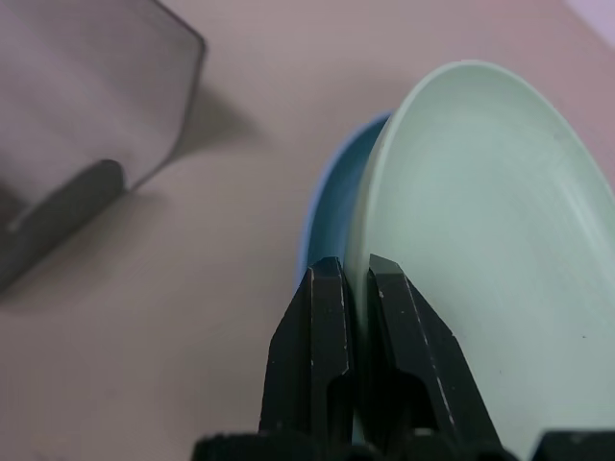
camera distance: the spot at pixel (x=503, y=327) less than the spot at pixel (x=418, y=320)?
(A) Yes (B) No
(B)
Tell me by how much the spot at pixel (x=574, y=176) is farther from the camera than the spot at pixel (x=595, y=445).
(A) 145 millimetres (B) 240 millimetres
(A)
Guess how far the spot at pixel (x=606, y=297) is from the lens.
(A) 87 millimetres (B) 188 millimetres (C) 407 millimetres
(B)
What's the distance to the spot at pixel (x=504, y=121) from the camera position?
(A) 174 millimetres (B) 86 millimetres
(A)
Where along the depth axis is the spot at pixel (x=584, y=308), counting from the camera?
(A) 93 millimetres (B) 185 millimetres
(B)
